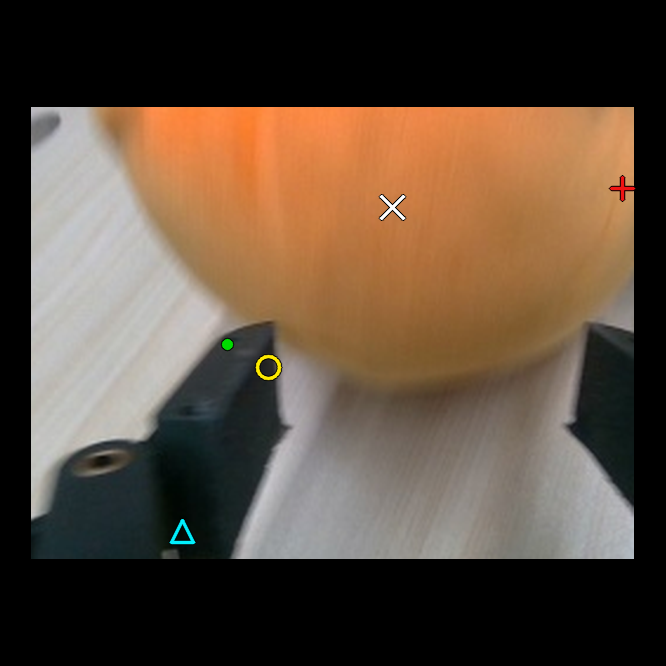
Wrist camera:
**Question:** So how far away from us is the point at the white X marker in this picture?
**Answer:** 10.8 centimetres

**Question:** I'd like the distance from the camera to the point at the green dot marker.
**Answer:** 9.5 centimetres

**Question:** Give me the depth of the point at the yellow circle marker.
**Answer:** 9.3 centimetres

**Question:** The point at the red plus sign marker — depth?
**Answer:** 10.5 centimetres

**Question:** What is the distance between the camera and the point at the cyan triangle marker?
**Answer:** 7.3 centimetres

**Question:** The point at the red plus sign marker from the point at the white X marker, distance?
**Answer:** 5.1 centimetres

